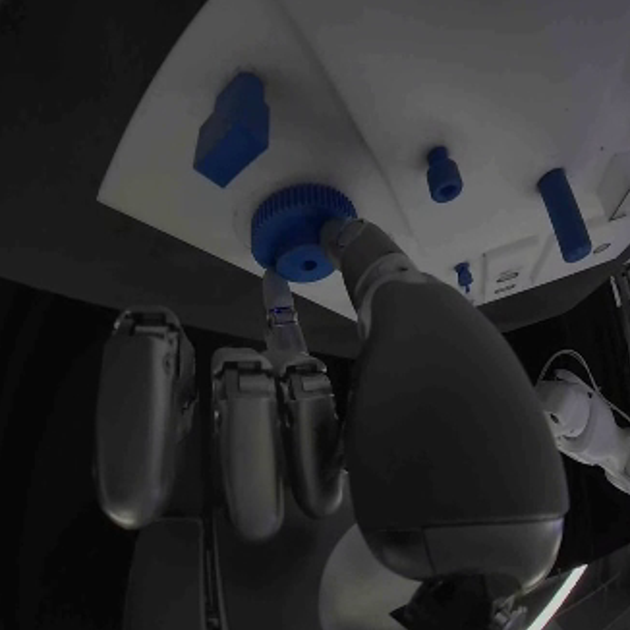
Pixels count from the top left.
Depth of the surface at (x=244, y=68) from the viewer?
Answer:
about 2.8 in
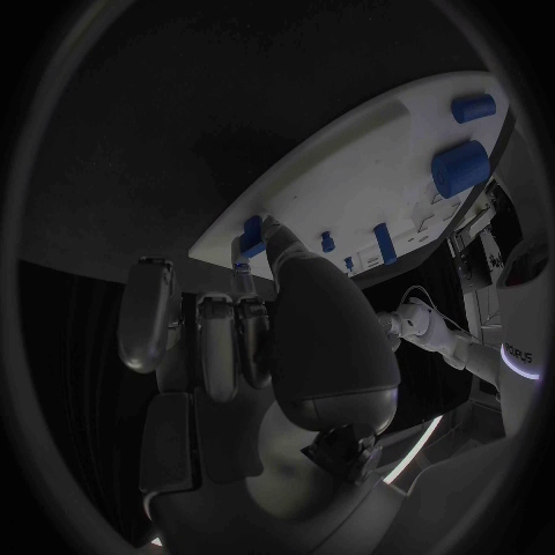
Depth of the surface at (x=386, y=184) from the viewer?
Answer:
about 4.0 in
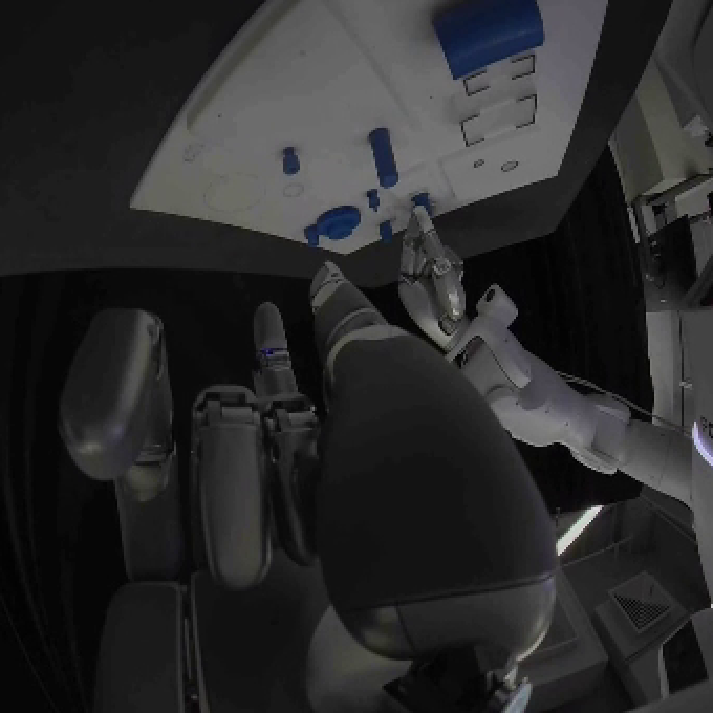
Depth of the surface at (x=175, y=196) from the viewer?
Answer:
about 8.5 in
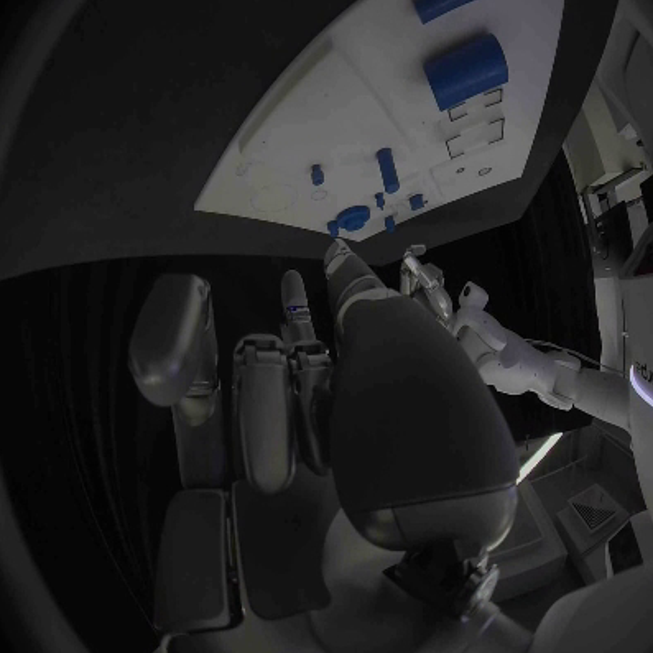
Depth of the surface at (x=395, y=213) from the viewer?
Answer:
about 15.7 in
